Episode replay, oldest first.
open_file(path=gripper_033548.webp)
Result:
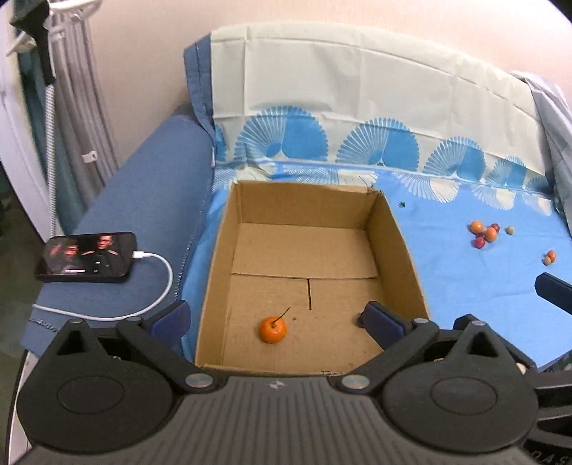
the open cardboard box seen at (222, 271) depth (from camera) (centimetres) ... 39.5
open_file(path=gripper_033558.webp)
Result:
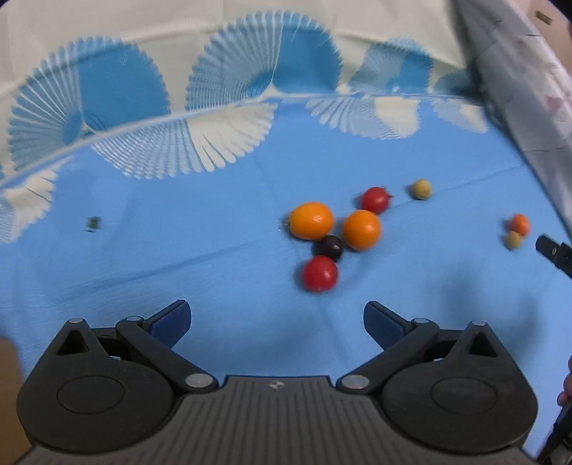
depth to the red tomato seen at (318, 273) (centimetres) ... 21.5
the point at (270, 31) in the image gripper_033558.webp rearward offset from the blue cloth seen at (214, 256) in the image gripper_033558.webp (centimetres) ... 7.7
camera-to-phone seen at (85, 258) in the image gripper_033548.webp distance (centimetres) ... 28.7
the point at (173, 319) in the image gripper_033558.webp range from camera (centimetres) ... 11.3
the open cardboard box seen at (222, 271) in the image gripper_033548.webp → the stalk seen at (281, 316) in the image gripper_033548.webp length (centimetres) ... 11.1
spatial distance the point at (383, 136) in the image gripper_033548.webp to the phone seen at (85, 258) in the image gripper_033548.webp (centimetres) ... 77.7
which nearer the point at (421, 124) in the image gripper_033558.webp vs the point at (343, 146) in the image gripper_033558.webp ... point at (343, 146) in the image gripper_033558.webp
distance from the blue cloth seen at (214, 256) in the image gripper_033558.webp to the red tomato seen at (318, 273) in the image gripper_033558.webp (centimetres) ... 9.3
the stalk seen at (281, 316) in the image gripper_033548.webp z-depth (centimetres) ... 37.9
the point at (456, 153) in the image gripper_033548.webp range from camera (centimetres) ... 71.2
